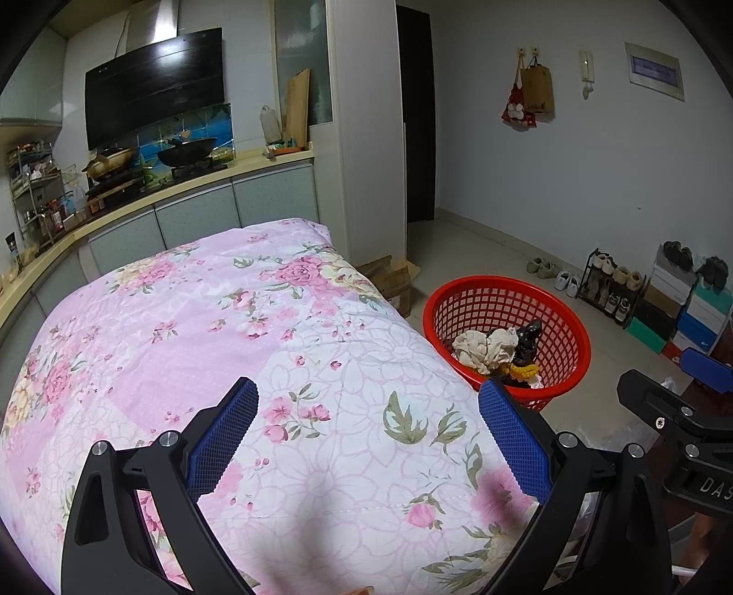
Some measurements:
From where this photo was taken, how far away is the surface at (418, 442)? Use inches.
Along the camera's viewing axis, the surface at (418, 442) is 6.8 inches out.

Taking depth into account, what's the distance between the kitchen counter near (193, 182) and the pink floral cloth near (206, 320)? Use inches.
The direct distance between the kitchen counter near (193, 182) and the pink floral cloth near (206, 320) works out to 38.2 inches.

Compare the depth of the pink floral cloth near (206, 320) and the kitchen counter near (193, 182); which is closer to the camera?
Between the pink floral cloth near (206, 320) and the kitchen counter near (193, 182), the lens is nearest to the pink floral cloth.

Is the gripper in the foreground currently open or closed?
The gripper is open.

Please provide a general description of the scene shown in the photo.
The photo shows a domestic interior in which a surface covered with a floral cloth fills much of the foreground, beneath a robotic gripper. A kitchen area with a curved counter, cooking pans and cabinets lies to the left. To the right are a red plastic basket holding several items, shoes and stacked boxes near a plain wall.

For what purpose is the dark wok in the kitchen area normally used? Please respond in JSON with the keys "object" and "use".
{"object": "wok", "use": "cooking food, such as by stir-frying"}

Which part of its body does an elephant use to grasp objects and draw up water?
An elephant uses its trunk to grasp objects and draw up water.

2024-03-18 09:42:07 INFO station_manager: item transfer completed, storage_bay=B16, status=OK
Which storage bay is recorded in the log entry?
The log entry records storage bay B16.

